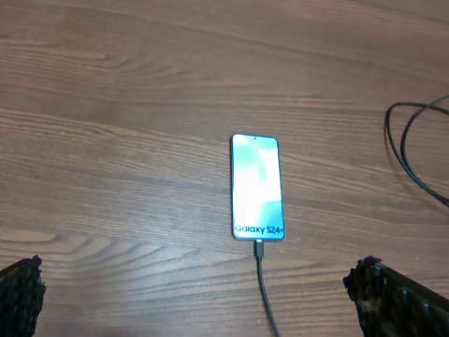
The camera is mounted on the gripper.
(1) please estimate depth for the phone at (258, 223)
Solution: 431 millimeters
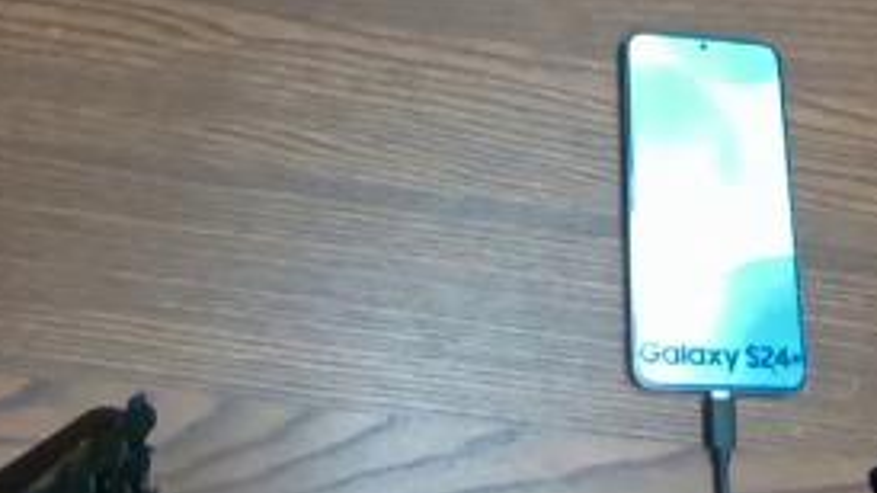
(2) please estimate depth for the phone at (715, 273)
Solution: 444 millimeters
